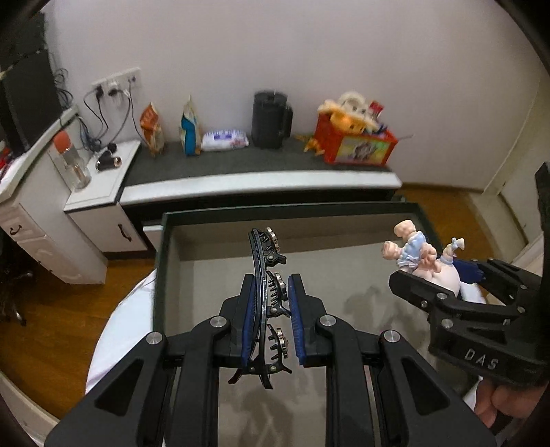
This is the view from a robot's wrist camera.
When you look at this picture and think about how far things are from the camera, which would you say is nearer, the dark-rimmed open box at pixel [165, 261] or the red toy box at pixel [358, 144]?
The dark-rimmed open box is closer.
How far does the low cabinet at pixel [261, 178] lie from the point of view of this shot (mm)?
751 mm, roughly.
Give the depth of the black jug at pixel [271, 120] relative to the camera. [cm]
It's about 74.0 cm away.
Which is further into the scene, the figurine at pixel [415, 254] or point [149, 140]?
It's point [149, 140].
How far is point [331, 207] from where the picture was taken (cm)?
Maybe 19.9 cm.
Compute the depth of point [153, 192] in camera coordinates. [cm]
67.5 cm from the camera.
